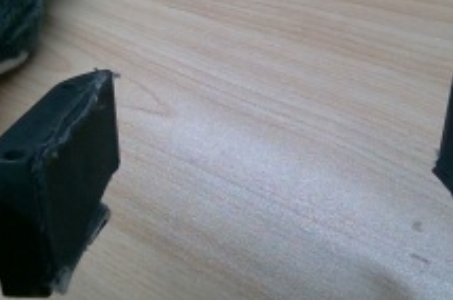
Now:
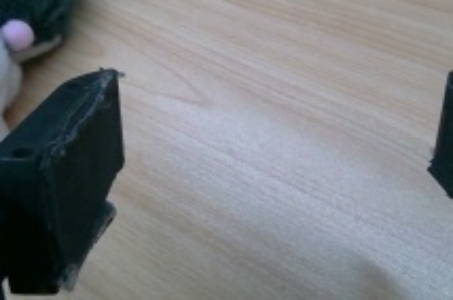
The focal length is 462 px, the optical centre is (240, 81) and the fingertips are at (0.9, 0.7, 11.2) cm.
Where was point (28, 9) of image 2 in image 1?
out of view
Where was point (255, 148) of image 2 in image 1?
[215, 156]
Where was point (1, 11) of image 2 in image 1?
out of view
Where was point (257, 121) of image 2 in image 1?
[217, 128]
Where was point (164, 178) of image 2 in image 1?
[125, 188]
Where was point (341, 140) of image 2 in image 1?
[302, 145]
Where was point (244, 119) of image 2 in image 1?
[205, 127]
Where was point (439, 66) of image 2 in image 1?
[400, 68]
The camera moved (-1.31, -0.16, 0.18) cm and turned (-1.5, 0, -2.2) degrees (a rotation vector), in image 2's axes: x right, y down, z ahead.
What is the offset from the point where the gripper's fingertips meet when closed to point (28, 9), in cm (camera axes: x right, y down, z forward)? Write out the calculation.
In image 1: out of view, so can't triangulate
Estimated depth ≈ 15.2 cm
Right of the camera = (x − centre x) × depth ÷ focal length = (28 − 240) × 15.2 ÷ 462 = -7.0 cm
Down from the camera = (y − centre y) × depth ÷ focal length = (9 − 81) × 15.2 ÷ 462 = -2.4 cm
From the fingertips = (right, down, depth) − fingertips = (-7.0, -2.4, 15.2) − (0.9, 0.7, 11.2) = (-7.9, -3.1, 4.0) cm
Between the fingers? no
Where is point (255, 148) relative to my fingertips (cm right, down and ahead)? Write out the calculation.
In image 1: (215, 156)
Lens distortion: small
Corrected for the turn = (215, 156) rotated by (1.5, 0, 2.2) degrees = (212, 143)
Disparity in x = 212 − 255 = -43 px
Pixels from centre = 212 − 240 = -28 px
Depth = (focal length × move right − pixels from centre × move ahead) ÷ disparity = (462 × (-1.31) − (-28) × 0.18) ÷ (-43) = (-605.22 − (-5.04)) ÷ (-43) = -600.18 ÷ (-43) = 14.0 cm
Right of the camera = (x − centre x) × depth ÷ focal length = (255 − 240) × 14.0 ÷ 462 = 0.5 cm
Down from the camera = (y − centre y) × depth ÷ focal length = (148 − 81) × 14.0 ÷ 462 = 2.0 cm
From the fingertips = (right, down, depth) − fingertips = (0.5, 2.0, 14.0) − (0.9, 0.7, 11.2) = (-0.4, 1.3, 2.8) cm
Between the fingers? no
